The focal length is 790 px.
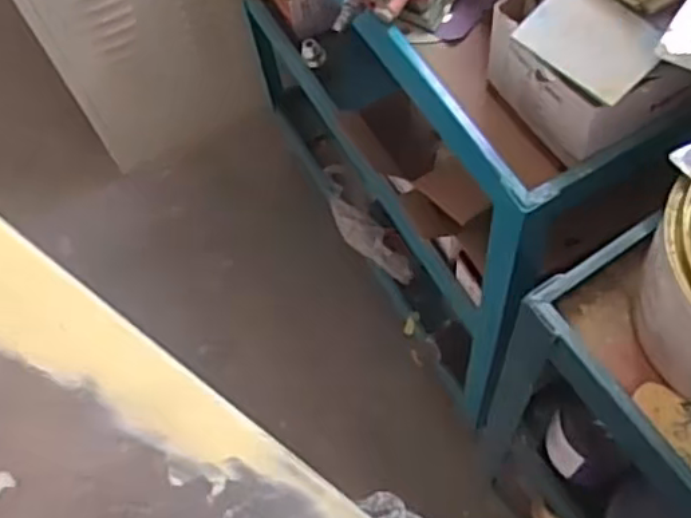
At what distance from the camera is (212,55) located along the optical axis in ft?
4.221

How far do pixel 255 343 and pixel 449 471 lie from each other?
1.206 feet

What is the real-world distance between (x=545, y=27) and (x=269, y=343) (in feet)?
2.777

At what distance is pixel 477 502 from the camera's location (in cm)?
113.7

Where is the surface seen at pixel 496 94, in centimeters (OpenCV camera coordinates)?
(13.2, -14.4, 67.2)

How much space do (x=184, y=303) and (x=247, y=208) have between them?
0.187m

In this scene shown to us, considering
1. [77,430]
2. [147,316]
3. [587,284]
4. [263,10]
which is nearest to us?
[77,430]

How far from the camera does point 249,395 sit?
1.277 meters

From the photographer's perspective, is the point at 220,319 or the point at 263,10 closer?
the point at 263,10

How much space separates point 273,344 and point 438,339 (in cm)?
32.0

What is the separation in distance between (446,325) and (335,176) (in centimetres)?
33.1

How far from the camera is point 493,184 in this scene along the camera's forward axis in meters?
0.619

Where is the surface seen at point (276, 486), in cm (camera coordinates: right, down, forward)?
(-2.4, 8.1, 30.0)

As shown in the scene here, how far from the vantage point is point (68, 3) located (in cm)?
111.8

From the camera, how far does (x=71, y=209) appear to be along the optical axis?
4.428ft

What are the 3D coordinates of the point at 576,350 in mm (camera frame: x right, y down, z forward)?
(159, 61, 544)

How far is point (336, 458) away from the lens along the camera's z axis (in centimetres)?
121.0

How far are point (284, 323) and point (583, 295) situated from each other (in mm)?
784

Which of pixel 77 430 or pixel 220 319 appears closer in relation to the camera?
pixel 77 430

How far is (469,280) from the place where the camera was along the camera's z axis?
0.856 m

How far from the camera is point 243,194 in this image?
1.355 m

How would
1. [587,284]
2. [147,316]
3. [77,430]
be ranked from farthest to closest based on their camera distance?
[147,316], [587,284], [77,430]
